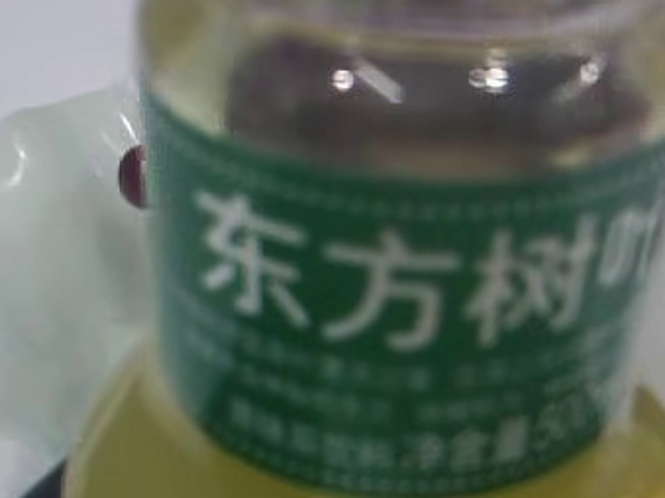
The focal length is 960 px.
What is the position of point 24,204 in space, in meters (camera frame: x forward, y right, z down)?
(0.288, -0.091, -0.013)

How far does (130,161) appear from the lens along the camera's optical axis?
0.27 m

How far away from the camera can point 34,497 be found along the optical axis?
0.338 ft

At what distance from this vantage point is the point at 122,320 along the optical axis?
30.7 cm

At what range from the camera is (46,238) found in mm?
290

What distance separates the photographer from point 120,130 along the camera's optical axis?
32.3cm

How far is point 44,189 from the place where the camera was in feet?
0.97

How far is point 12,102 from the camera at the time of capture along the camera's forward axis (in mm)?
432

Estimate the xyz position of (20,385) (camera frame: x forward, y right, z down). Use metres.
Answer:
(0.253, -0.081, 0.035)

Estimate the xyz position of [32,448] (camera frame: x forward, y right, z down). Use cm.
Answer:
(26.6, -8.2, 5.4)

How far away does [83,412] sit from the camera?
0.28m

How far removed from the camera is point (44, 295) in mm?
281
